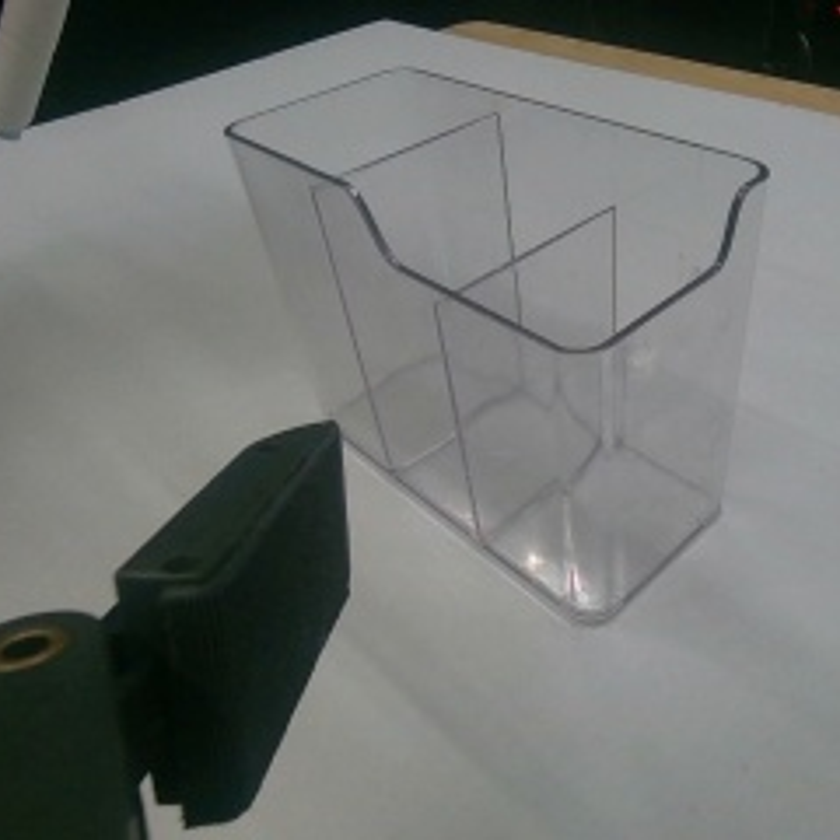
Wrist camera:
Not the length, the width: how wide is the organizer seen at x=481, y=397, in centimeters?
approx. 12.8 cm
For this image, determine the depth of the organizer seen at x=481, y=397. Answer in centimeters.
approx. 16.7 cm
